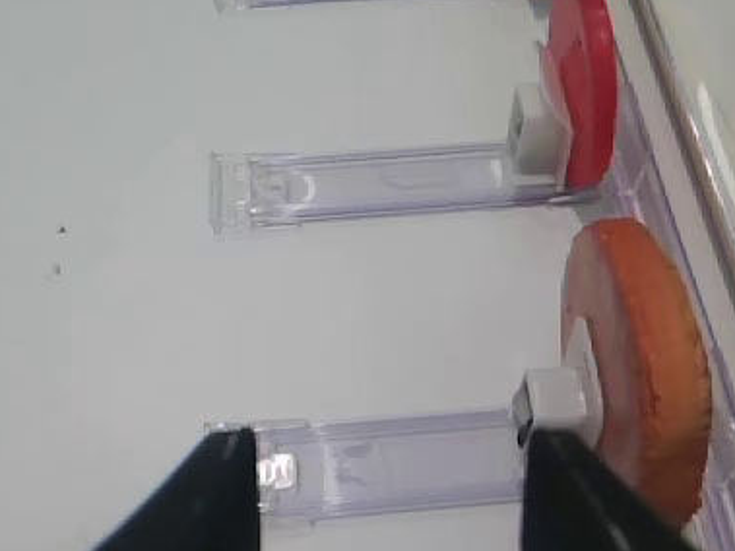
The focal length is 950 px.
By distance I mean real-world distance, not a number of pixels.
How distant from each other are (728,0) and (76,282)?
13.08 inches

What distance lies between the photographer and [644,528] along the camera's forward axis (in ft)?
0.299

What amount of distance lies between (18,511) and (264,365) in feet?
0.314

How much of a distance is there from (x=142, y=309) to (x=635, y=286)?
197 mm

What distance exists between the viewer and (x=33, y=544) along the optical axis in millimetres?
321

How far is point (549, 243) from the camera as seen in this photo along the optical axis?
1.257 feet

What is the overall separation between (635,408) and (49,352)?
22.1 centimetres

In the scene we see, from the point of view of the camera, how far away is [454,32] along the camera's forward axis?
45.4 centimetres

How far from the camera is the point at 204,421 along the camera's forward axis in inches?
13.52

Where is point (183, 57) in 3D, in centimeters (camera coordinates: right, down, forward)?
(-8.7, -10.3, 44.9)

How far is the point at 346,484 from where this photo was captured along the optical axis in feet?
1.077

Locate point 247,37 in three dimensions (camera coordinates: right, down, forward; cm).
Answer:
(-5.8, -11.4, 45.5)

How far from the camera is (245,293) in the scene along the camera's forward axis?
1.225ft

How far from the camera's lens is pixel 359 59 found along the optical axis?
445 mm

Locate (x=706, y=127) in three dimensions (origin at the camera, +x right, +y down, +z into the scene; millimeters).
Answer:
(150, -65, 416)

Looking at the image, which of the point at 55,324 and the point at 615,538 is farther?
the point at 55,324

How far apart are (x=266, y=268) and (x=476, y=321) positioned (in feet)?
0.282

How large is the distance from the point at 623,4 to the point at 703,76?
0.186 ft

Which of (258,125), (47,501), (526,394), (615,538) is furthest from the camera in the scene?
(258,125)

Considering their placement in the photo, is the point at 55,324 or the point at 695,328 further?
the point at 55,324

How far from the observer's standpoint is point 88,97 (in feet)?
1.428

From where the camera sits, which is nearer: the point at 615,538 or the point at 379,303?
the point at 615,538

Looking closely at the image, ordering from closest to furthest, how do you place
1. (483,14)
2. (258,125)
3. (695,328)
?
(695,328)
(258,125)
(483,14)
